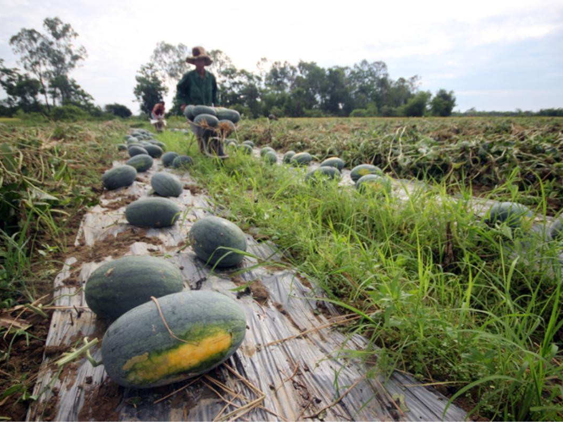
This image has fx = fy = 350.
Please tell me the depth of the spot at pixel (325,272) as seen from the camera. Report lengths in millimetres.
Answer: It's roughly 1307 mm from the lens.
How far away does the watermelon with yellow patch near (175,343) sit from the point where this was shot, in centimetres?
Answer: Maybe 79.8 cm.
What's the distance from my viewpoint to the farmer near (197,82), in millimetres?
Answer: Close to 4628 mm.
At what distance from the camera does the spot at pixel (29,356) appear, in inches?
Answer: Estimated at 36.9 in.
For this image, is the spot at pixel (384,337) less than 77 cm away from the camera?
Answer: No
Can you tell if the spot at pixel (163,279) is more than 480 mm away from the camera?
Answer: Yes
